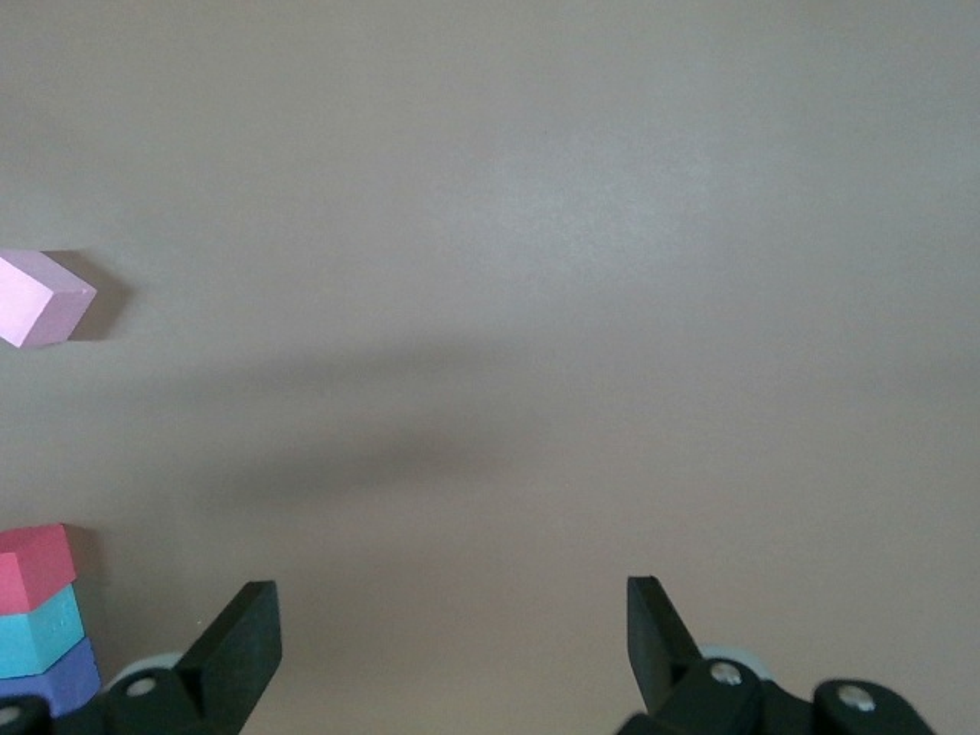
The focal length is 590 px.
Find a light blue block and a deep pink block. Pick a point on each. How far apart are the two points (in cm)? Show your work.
Light blue block: pixel (39, 636), depth ≈ 54.6 cm
Deep pink block: pixel (35, 555), depth ≈ 54.8 cm
Gap across the image ≈ 7.5 cm
Depth gap = 54.8 − 54.6 = 0.2 cm
Distance = √(gap across the image² + depth gap²) = √(7.5² + 0.2²) = 7.5 cm
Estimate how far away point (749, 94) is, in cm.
52.9
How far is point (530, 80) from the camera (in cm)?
52.6
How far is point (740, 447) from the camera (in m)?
0.58
